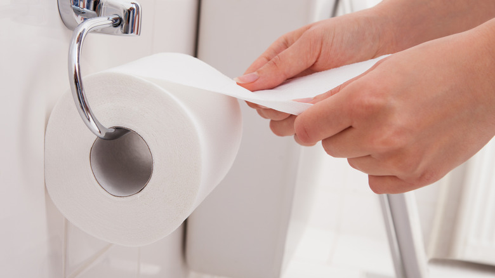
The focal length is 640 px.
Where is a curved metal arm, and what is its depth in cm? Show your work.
Location: (77, 77)
Edge pixels: (85, 21), (96, 135)
Span in the image = √((96 - 85)² + (135 - 21)²) = 115 px
Actual span ≈ 7.1 cm
Distance from the camera = focal length · actual span / span in the image = 640 · 7.1 / 115 = 39.5 cm
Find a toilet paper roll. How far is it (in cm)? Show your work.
Location: (157, 142)
Edge pixels: (50, 195), (375, 61)
Span in the image = √((375 - 50)² + (195 - 61)²) = 352 px
Actual span ≈ 23.6 cm
Distance from the camera = focal length · actual span / span in the image = 640 · 23.6 / 352 = 42.9 cm
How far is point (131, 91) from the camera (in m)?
0.408
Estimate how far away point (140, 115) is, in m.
0.412
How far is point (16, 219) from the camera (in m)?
0.417
